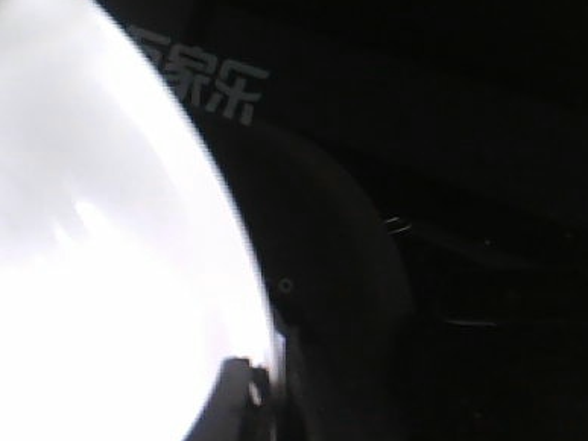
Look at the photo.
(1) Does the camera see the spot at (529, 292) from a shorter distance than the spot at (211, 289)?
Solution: No
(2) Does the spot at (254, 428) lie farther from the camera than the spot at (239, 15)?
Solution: No
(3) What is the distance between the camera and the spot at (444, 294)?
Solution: 17.5 cm
